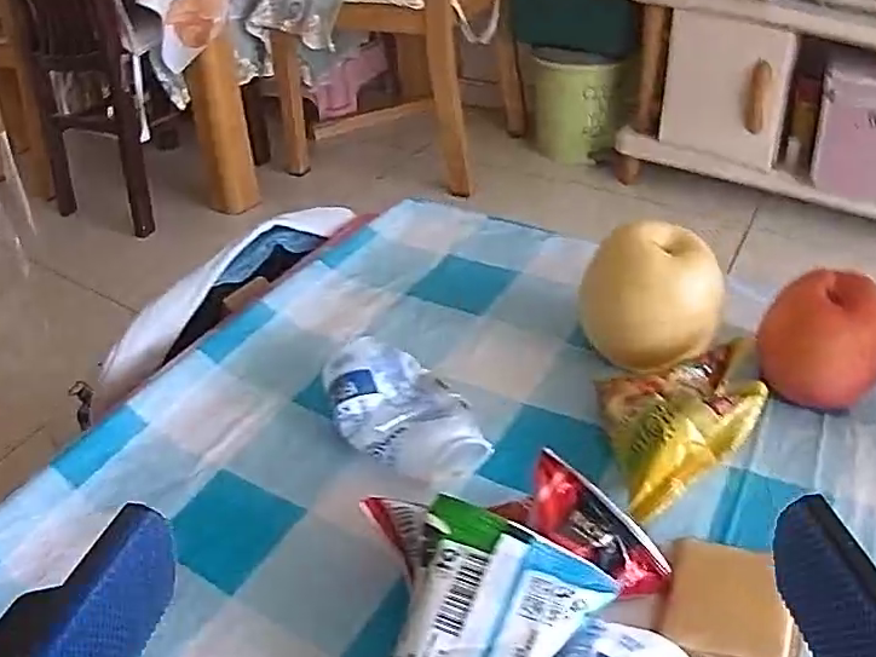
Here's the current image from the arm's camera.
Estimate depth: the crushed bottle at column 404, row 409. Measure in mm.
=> 358mm
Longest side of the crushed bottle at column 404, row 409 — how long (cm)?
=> 9.1cm
